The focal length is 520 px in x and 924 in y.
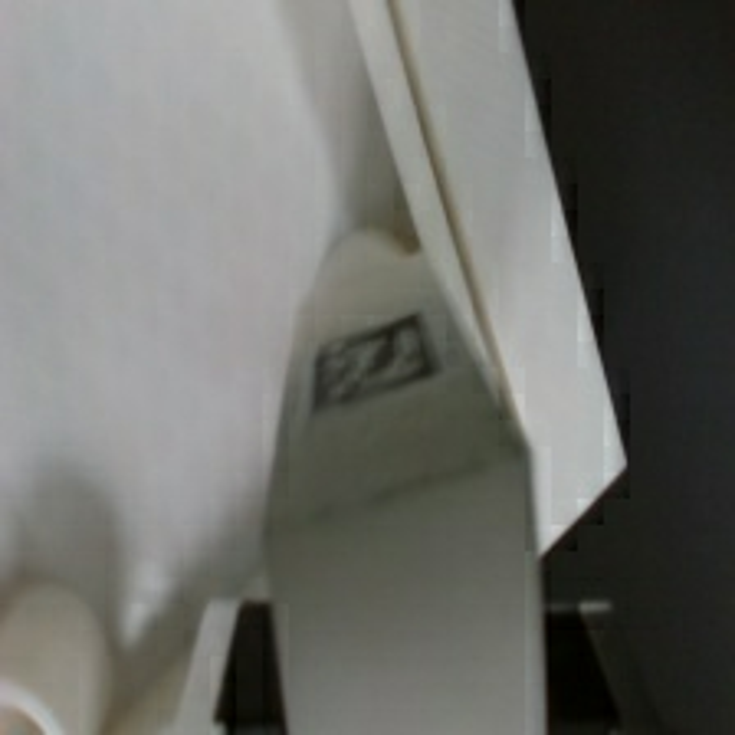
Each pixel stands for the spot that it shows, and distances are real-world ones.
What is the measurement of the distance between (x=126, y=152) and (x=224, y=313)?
0.033 meters

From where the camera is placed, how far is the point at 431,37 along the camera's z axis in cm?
10.7

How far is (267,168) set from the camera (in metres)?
0.134

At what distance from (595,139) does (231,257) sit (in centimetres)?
10.0

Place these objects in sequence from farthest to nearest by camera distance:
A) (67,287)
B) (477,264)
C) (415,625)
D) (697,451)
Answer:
(697,451) → (67,287) → (477,264) → (415,625)

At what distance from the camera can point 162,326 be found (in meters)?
0.140

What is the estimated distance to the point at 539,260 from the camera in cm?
11.7

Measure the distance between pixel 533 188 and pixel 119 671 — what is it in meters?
0.141

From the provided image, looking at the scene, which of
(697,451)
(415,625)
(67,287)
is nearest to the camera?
(415,625)

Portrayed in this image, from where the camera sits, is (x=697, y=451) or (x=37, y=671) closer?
(x=37, y=671)

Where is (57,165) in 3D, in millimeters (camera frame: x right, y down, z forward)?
(-80, -28, 131)

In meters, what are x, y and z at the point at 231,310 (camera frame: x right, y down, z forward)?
(-0.038, -0.008, 0.140)

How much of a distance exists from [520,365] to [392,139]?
4.3 cm

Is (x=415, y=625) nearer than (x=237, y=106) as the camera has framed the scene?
Yes

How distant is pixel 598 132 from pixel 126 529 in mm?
146

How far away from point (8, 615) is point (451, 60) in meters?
0.147

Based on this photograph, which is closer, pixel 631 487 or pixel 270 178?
pixel 270 178

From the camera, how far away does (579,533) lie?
0.538ft

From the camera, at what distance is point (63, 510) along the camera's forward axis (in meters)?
0.148

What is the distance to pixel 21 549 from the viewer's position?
0.149 m

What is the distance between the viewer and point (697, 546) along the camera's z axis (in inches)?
6.60

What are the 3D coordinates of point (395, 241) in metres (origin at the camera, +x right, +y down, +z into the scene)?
(0.006, -0.018, 0.134)

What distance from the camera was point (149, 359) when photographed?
141mm
